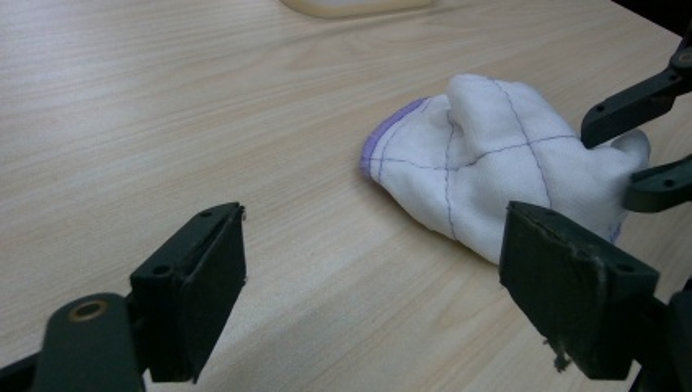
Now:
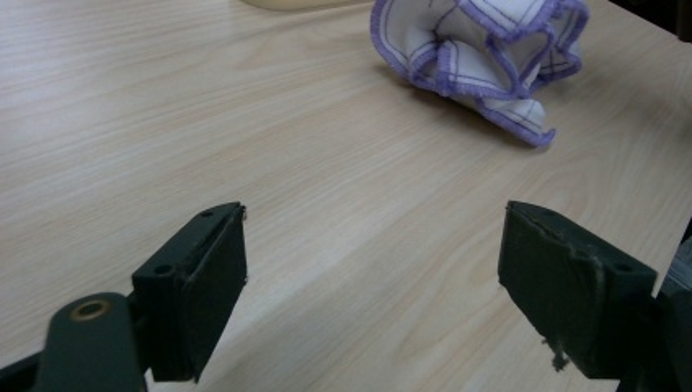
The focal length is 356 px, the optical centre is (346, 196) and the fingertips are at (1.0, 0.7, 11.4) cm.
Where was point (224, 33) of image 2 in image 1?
[274, 37]
